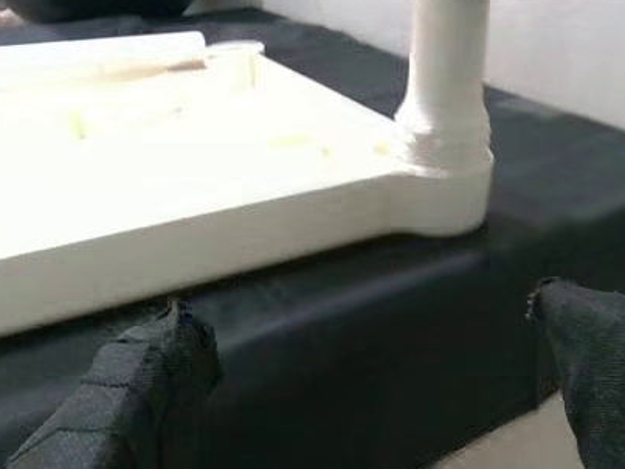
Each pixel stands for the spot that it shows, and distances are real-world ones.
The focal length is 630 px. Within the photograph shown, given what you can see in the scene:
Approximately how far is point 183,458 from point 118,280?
0.198 meters

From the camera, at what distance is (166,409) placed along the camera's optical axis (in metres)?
0.082

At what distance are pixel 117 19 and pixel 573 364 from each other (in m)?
0.886

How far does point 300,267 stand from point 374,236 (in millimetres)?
49

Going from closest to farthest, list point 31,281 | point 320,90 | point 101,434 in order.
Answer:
point 101,434 < point 31,281 < point 320,90

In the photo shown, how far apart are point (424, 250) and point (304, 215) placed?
0.064m

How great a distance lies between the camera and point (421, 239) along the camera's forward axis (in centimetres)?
32.6

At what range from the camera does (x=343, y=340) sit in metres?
0.275

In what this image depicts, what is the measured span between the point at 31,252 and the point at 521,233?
0.237m

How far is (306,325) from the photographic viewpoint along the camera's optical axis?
0.267m

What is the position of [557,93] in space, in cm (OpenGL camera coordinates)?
(21.8, 12.5, -54.7)

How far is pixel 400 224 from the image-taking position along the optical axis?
32.8cm

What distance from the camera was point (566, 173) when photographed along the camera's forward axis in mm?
406

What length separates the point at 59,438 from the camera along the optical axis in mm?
68

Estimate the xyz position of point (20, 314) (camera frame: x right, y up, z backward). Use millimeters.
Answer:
(-119, -33, -262)

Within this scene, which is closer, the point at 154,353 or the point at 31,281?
the point at 154,353

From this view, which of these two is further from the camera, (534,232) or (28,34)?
(28,34)

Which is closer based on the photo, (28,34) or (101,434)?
(101,434)

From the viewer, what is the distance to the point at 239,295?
28.3 cm

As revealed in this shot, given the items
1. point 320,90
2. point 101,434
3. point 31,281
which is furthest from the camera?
point 320,90

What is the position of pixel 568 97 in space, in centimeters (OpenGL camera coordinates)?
(22.4, 12.0, -53.8)

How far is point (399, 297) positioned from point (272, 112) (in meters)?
0.262

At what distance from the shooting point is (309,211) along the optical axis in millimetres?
303
